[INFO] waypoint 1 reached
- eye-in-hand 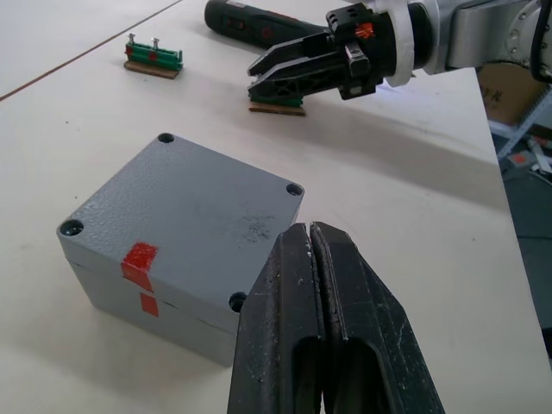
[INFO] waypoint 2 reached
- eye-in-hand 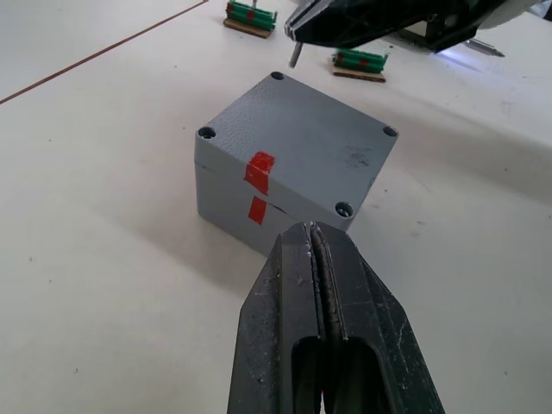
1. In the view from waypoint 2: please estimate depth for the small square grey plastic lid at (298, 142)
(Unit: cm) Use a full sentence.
The range from the camera to the small square grey plastic lid at (298, 142) is 15.8cm.
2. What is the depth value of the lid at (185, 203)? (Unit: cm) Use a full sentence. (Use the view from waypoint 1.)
Relative to the camera, the lid at (185, 203) sits at a depth of 14.2cm.
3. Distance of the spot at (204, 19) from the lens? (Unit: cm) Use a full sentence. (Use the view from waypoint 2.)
The camera sees the spot at (204, 19) at a depth of 32.8cm.
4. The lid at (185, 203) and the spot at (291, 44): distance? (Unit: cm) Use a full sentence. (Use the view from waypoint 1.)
The vector from the lid at (185, 203) to the spot at (291, 44) has a length of 20.7cm.
